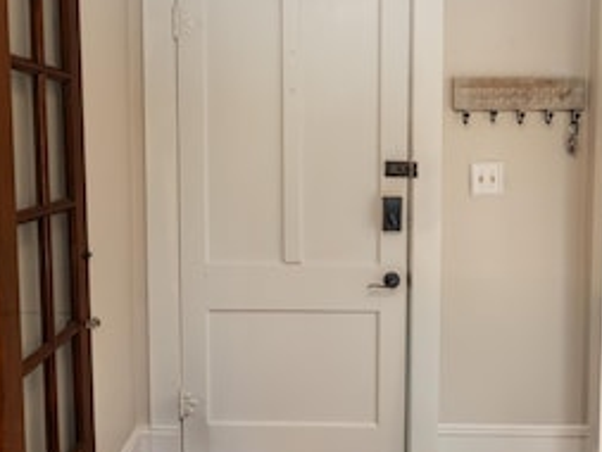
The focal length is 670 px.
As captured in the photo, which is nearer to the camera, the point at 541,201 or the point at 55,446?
the point at 55,446

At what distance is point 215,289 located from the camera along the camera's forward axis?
2683mm

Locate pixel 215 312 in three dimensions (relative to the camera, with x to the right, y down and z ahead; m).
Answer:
(-0.34, 0.34, 2.70)

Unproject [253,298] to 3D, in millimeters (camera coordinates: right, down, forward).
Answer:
(-184, 282, 2679)

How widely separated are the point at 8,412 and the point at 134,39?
1.54 m

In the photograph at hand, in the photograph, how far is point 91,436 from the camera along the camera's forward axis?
211 centimetres

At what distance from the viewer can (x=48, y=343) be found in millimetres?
1781

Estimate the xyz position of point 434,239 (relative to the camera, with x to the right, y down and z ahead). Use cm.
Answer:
(52, 5, 256)

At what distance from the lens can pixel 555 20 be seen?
8.15 ft

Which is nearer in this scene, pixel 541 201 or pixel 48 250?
pixel 48 250

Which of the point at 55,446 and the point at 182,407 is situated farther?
the point at 182,407

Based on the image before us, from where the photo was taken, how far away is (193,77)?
2.56m

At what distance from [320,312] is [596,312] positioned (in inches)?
40.8

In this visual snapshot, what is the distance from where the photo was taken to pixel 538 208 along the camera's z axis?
2.57m

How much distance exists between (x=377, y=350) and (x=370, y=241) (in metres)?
0.44

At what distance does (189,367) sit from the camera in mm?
2727

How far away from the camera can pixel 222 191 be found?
2.63 m

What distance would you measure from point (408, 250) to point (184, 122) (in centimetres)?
100

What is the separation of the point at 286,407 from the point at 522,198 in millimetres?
1252

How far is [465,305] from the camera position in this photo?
2.63 meters

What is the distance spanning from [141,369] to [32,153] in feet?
4.22
